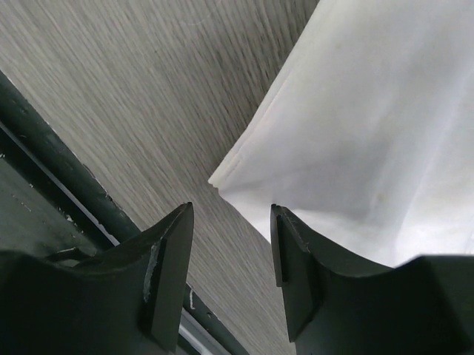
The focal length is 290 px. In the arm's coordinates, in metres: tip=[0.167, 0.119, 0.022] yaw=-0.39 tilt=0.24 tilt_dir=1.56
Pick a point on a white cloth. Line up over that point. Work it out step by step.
White cloth: pixel (358, 140)
Spot straight below the gripper: (234, 198)
Offset right in the image ≈ 0.056 m
Offset up in the image ≈ 0.039 m
Image right, in the arm's axes = (cos(yaw), sin(yaw)) = (cos(-0.39), sin(-0.39)) = (0.925, -0.380)
Image up, in the arm's axes = (-sin(yaw), cos(yaw)) = (0.380, 0.925)
Move = offset right × image right + offset up × image up = 0.056 × (0.925, -0.380) + 0.039 × (0.380, 0.925) = (0.067, 0.015) m
Goal = tip + move = (0.167, 0.119) + (0.067, 0.015) = (0.234, 0.134) m
Length of the move = √(0.067² + 0.015²) = 0.069 m
Lined up before moving (within 0.02 m)? 0.069 ≥ 0.02, so no
